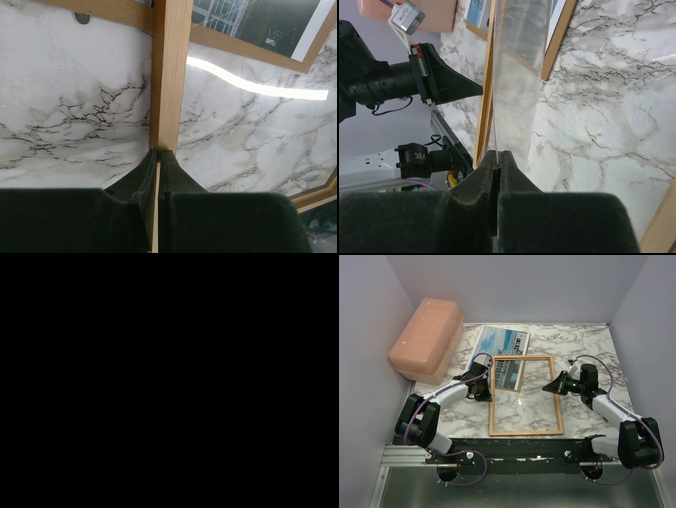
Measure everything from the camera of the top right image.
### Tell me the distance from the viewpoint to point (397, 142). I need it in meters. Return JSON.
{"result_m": 0.810}

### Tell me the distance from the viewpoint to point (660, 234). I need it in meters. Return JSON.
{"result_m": 0.170}

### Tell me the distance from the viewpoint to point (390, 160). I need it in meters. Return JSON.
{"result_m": 0.503}

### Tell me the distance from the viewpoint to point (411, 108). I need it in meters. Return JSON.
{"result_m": 0.787}

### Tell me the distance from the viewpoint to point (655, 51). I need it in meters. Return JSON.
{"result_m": 0.166}

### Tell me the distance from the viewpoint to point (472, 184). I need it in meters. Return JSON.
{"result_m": 0.085}

